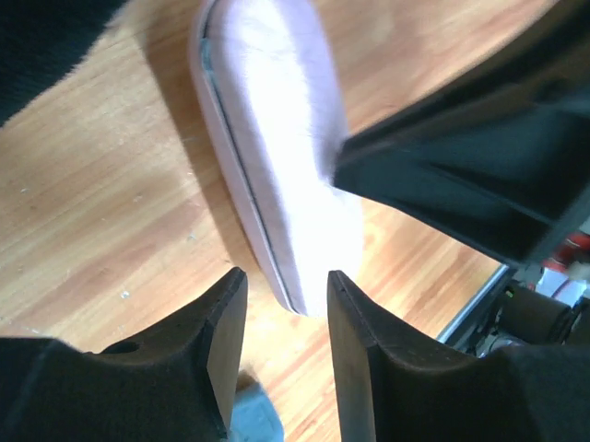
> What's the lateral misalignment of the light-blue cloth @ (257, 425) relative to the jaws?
Left by 1.9cm
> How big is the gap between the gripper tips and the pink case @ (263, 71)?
Roughly 7.4cm
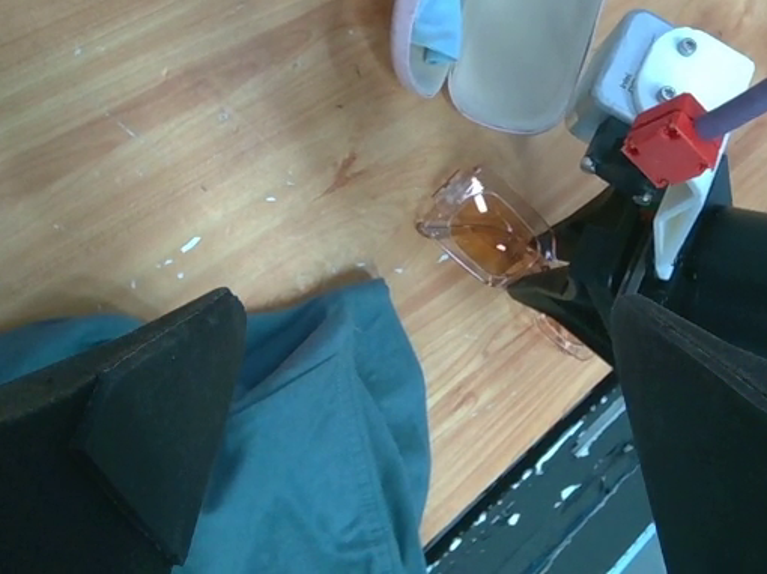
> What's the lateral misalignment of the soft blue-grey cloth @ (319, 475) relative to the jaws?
Left by 4.6cm
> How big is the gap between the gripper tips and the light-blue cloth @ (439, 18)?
Roughly 16.5cm
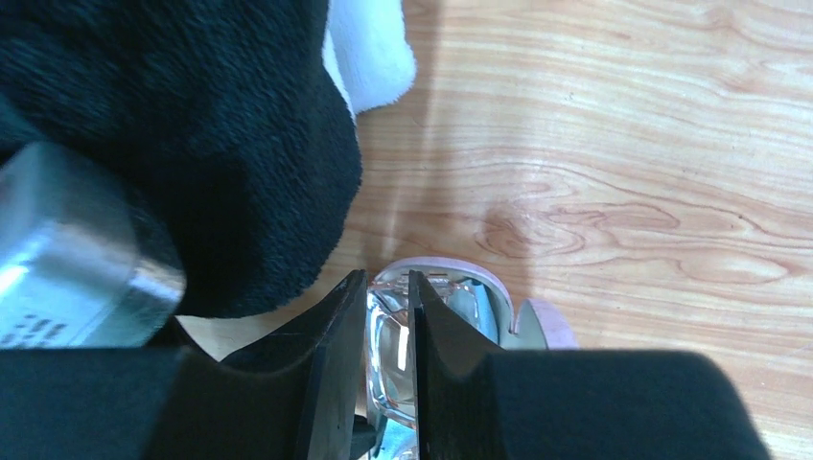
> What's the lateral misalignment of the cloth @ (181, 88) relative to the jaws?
Left by 3.3cm
